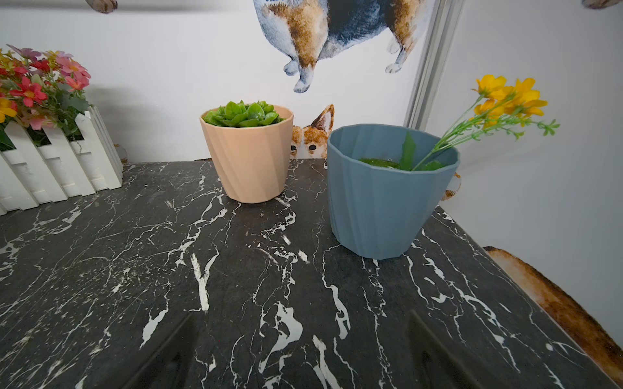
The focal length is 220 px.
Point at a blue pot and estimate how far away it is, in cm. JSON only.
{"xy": [384, 201], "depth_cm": 21.3}
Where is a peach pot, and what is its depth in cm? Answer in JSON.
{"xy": [250, 151], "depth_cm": 30.1}
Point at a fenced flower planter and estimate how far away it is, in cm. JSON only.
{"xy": [55, 172], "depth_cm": 35.4}
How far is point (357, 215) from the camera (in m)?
0.231
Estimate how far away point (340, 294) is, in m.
0.233
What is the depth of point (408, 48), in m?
0.443
